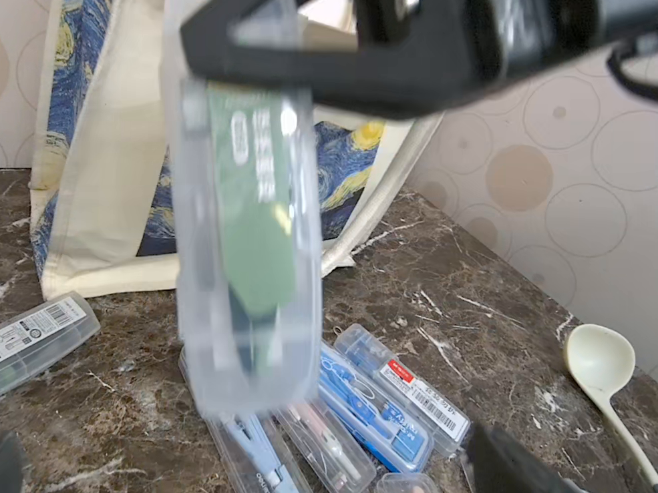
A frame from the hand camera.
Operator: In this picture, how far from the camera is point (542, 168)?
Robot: 79.0cm
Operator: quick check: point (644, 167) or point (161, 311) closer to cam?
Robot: Point (161, 311)
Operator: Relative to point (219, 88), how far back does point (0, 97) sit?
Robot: 30.0cm
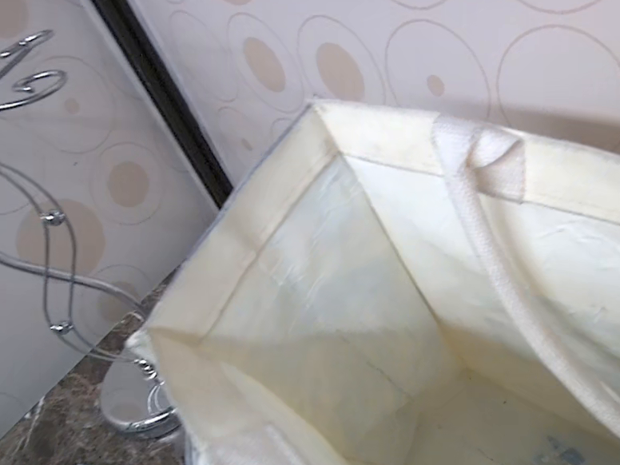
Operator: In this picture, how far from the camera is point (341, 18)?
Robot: 49.3cm
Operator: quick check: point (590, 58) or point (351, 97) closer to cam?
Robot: Point (590, 58)
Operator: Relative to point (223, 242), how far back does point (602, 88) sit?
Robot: 7.7cm
